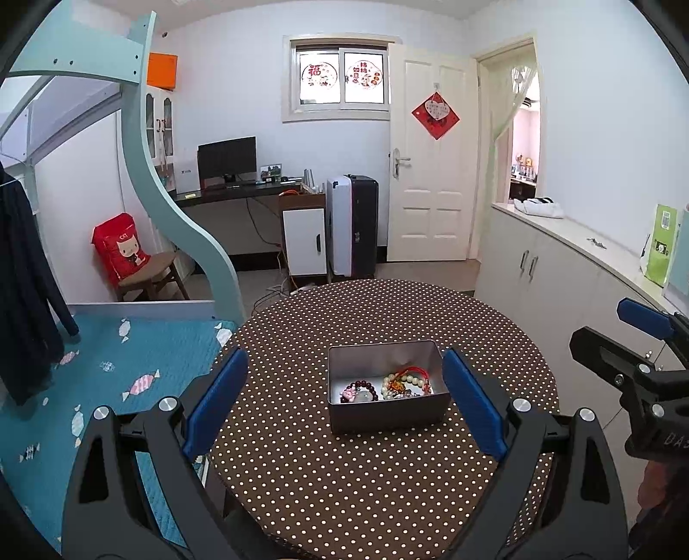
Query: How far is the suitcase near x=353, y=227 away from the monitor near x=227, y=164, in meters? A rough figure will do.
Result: Just about 1.19 m.
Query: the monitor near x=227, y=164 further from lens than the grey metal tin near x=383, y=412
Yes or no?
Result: Yes
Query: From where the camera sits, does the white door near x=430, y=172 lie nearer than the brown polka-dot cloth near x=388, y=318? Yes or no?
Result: No
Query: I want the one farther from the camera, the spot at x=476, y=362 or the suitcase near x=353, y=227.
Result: The suitcase near x=353, y=227 is more distant.
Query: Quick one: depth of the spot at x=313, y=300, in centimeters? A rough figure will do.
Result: Around 56 cm.
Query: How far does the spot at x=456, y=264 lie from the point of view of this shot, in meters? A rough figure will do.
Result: Looks like 2.43 m.
